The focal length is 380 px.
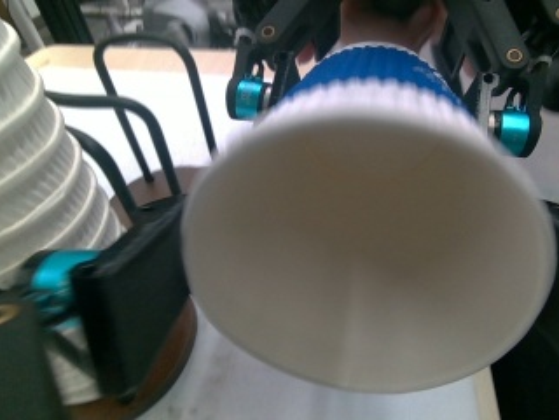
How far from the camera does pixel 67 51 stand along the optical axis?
1.978 ft

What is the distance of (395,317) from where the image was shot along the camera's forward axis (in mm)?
85

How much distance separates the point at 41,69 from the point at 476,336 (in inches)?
24.55

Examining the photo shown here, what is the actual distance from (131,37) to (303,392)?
0.790 ft

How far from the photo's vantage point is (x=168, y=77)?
1.625ft

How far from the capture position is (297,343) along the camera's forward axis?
0.088m

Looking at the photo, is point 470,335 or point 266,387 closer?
point 470,335

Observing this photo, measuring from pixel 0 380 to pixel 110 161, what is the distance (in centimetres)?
14.0

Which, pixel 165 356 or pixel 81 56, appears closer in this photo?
pixel 165 356

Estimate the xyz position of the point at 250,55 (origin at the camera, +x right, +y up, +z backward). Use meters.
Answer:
(-0.011, 0.060, -0.149)

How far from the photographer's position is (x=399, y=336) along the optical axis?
0.276ft

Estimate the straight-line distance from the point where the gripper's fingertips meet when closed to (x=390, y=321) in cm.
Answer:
3.3

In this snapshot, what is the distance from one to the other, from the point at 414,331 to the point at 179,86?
457mm

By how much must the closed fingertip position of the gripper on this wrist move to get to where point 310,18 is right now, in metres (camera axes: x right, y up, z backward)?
(-0.007, 0.084, -0.039)

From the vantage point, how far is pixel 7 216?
0.129m

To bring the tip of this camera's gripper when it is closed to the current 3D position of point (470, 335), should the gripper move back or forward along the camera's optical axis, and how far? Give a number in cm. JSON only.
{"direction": "back", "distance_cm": 3.5}

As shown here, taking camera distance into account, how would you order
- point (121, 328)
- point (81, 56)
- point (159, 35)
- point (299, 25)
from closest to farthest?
1. point (121, 328)
2. point (299, 25)
3. point (159, 35)
4. point (81, 56)

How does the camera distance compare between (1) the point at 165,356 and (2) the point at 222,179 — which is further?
(1) the point at 165,356

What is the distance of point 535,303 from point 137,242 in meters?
0.080

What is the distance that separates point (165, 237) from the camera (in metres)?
0.084

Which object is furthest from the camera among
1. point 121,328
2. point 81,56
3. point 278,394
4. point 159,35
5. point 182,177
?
point 81,56

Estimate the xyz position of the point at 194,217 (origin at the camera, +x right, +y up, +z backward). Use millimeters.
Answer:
(-17, -2, -78)

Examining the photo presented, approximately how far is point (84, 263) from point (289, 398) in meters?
0.174

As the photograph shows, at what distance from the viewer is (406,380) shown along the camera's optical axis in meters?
0.081

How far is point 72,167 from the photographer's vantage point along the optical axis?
151 millimetres

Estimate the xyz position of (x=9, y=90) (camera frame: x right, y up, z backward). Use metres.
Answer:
(-0.081, 0.036, -0.122)

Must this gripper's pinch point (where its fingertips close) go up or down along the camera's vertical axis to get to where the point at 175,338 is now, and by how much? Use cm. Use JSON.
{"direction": "down", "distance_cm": 6.8}
